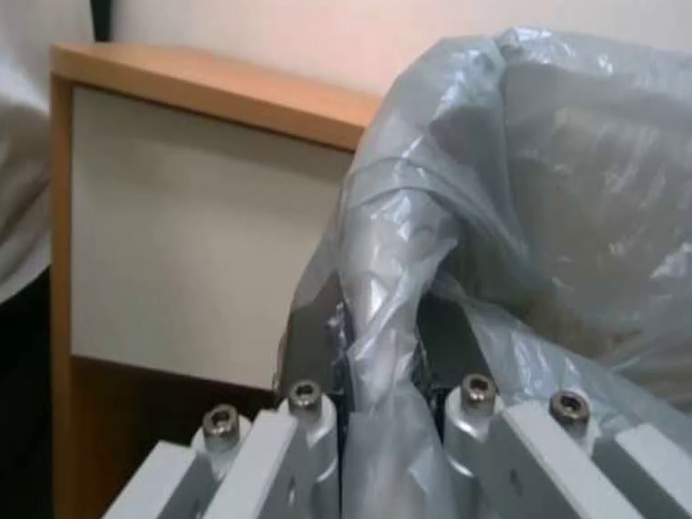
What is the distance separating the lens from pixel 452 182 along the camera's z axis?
14.7 cm

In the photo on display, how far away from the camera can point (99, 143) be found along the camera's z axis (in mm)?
281

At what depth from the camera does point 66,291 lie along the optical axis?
0.997ft

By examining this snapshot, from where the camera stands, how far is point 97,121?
27.7 centimetres

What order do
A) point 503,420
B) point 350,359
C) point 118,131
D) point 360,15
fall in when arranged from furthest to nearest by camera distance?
point 360,15, point 118,131, point 350,359, point 503,420

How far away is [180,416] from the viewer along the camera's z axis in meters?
0.593

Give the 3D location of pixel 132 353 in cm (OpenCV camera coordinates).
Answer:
(-15.8, 5.2, 32.1)

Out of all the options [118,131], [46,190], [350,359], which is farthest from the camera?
[46,190]

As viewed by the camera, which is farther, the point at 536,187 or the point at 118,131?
the point at 118,131

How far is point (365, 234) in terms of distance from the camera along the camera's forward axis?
13.2 centimetres

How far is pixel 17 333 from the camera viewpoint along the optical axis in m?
0.430

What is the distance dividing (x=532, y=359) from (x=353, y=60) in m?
0.490

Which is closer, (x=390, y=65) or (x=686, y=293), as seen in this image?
(x=686, y=293)

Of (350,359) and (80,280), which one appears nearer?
(350,359)

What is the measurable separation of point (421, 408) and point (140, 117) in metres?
0.247

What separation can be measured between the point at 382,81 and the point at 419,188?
19.56 inches

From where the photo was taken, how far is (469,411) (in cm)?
9.9

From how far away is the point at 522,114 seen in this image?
16.6 cm

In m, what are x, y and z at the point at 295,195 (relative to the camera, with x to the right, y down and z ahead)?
(-0.035, -0.032, 0.302)

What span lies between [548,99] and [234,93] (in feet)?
0.583

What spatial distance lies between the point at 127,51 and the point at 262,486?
33.2cm

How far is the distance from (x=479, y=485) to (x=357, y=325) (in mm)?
42

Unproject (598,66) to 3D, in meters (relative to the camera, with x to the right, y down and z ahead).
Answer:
(0.095, -0.054, 0.167)
